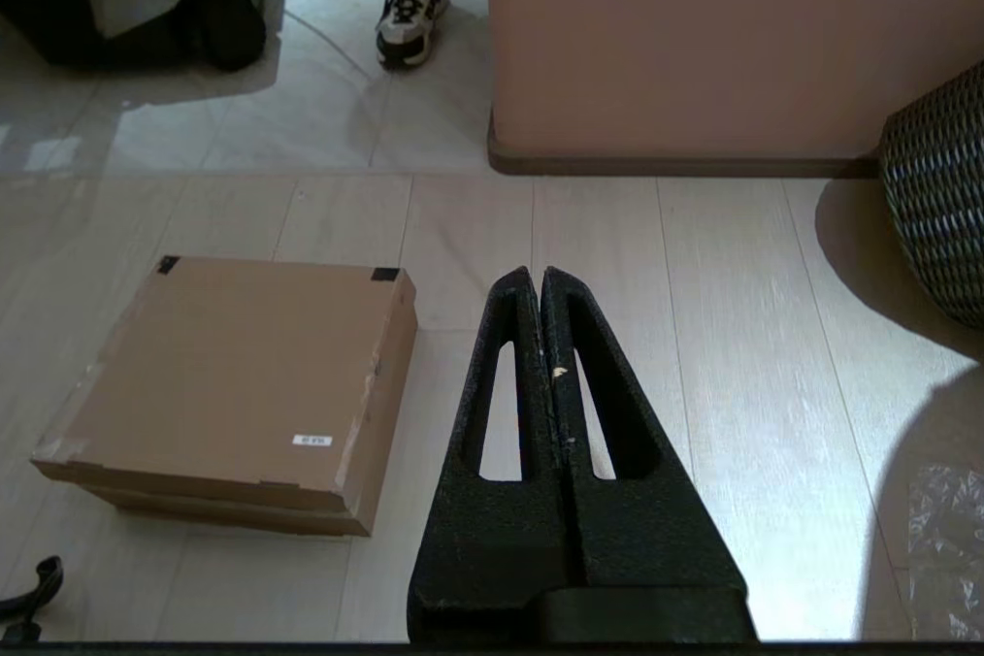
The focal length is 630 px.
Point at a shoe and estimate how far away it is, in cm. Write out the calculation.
Position in the image: (416, 2)
Edge pixels: (384, 5), (436, 20)
Apparent size = sqrt((436 - 384)**2 + (20 - 5)**2) = 54 px
Physical size ~ 10.6 cm
Distance from the camera = focal length * physical size / apparent size = 630 * 10.6 / 54 = 123.7 cm
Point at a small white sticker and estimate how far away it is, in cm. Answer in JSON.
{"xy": [321, 441], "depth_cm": 64.4}
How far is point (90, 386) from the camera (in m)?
0.70
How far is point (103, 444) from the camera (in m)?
0.65
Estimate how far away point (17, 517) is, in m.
0.78
